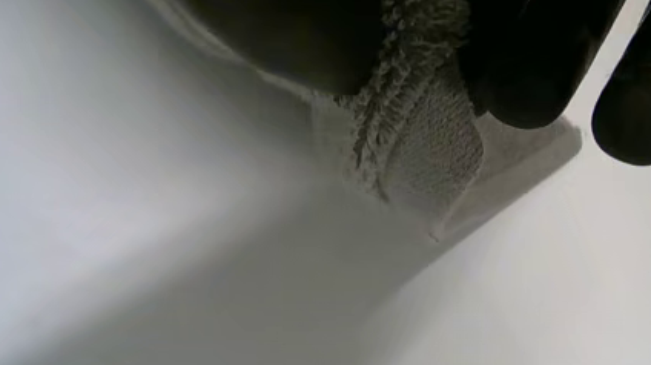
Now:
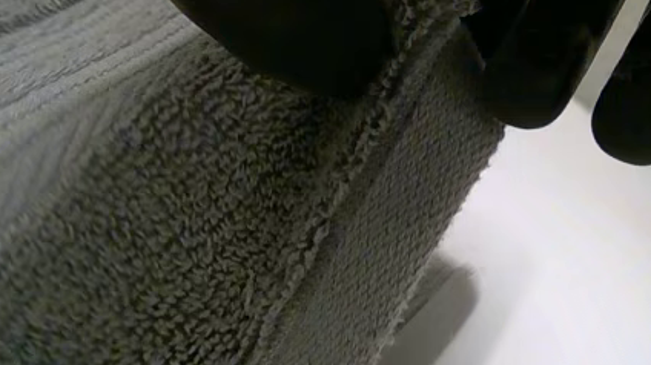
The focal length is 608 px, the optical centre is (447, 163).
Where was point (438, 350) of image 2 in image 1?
[553, 167]
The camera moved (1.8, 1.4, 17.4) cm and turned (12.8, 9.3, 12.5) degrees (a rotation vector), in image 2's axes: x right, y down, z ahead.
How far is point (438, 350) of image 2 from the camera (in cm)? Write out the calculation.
Same point in image 1: (553, 167)
Lens distortion: small
With the camera's turn undone = (553, 167) rotated by (-12.8, -9.3, -12.5) degrees = (468, 291)
Disparity in y = 291 - 350 = -59 px
Pixels from centre = 291 - 163 = 128 px
Depth = (focal length * move down - pixels from centre * move ahead) / disparity = (608 * 1.4 - 128 * 17.4) / (-59) = (851.2 - 2227.2) / (-59) = -1376 / (-59) = 23.3 cm
